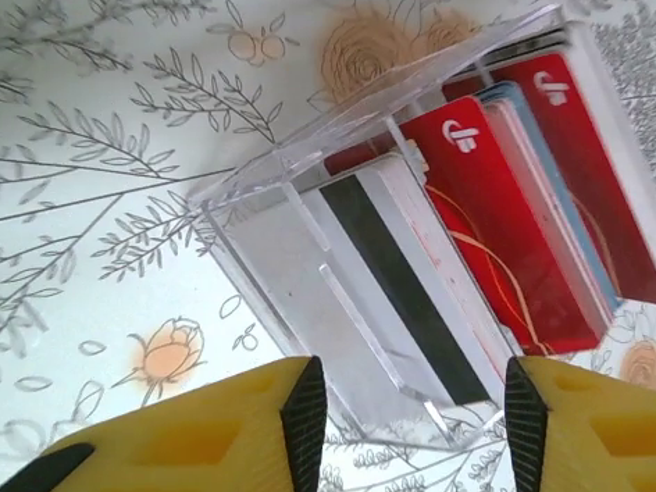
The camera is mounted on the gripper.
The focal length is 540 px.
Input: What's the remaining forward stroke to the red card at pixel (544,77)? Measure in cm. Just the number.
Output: 7.6
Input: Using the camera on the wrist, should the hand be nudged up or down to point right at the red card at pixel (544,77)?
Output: up
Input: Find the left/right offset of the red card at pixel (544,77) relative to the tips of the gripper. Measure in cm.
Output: 3.6 to the right
